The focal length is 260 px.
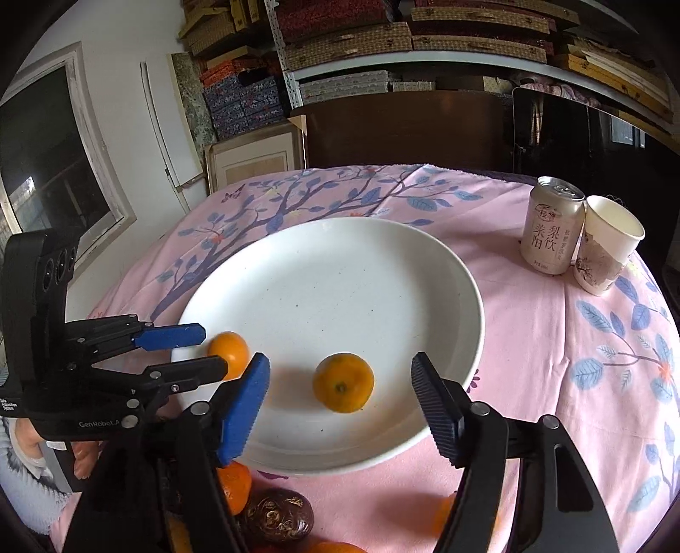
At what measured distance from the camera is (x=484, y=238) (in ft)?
0.892

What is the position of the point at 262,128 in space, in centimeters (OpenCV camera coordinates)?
(-38.5, -78.1, 104.9)

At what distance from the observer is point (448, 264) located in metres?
0.212

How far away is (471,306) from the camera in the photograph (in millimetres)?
174

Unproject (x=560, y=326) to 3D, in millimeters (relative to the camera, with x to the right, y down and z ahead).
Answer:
(191, 31, 168)

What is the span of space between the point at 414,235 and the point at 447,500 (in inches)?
8.87

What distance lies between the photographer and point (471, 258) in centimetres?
25.1

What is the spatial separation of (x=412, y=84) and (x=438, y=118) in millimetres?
192

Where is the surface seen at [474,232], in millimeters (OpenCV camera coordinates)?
(160, -69, 282)

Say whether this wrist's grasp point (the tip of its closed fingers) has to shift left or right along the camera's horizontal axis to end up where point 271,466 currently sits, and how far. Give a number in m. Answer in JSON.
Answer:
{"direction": "left", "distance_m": 0.039}

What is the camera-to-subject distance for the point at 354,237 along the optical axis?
0.281 meters

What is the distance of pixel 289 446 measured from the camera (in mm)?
141

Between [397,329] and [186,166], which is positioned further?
[186,166]

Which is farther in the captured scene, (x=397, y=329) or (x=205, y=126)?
(x=205, y=126)

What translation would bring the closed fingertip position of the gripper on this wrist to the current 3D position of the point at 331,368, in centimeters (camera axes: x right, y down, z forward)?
(-0.7, 0.9, 1.7)

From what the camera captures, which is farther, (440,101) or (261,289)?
(440,101)

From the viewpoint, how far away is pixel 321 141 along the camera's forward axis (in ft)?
3.361

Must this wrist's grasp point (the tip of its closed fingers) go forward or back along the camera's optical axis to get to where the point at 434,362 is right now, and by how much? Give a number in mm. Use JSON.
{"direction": "forward", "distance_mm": 39}

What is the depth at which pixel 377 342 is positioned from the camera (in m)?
0.198

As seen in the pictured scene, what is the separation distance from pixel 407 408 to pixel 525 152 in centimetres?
97.9

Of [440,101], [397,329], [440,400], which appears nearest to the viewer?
[440,400]

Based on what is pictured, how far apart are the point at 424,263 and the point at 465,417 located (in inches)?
7.04

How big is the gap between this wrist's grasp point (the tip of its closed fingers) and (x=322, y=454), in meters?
0.061

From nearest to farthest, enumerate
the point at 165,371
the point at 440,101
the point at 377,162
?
the point at 165,371, the point at 440,101, the point at 377,162

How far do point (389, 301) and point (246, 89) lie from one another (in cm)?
142.7

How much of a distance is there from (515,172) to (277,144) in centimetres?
101.7

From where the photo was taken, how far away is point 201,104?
1.087 meters
